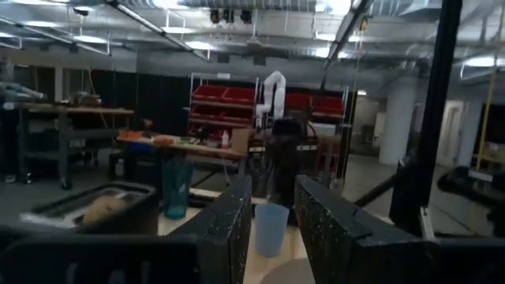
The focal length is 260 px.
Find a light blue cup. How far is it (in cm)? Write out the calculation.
Location: (265, 240)
Opposite edges: (271, 204), (271, 256)
Span in pixels = 256 - 204 = 52 px
Real span: about 11.5 cm
Distance = focal length * real span / span in pixels = 260 * 11.5 / 52 = 57.5 cm
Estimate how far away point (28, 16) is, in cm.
421.9
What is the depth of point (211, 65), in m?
4.424
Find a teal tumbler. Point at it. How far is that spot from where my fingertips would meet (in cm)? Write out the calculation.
Where the fingertips would meet: pixel (277, 189), depth: about 11.0 cm
Teal tumbler: pixel (176, 168), depth: about 70.2 cm
Ahead = object depth - fingertip depth = 70.2 - 11.0 = 59.2 cm
Right of the fingertips: about -22.4 cm
Down from the fingertips: about 4.7 cm
Total distance = sqrt(ahead^2 + right^2 + down^2) = sqrt(59.2^2 + (-22.4)^2 + 4.7^2) = 63.5 cm
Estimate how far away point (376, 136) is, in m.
4.438
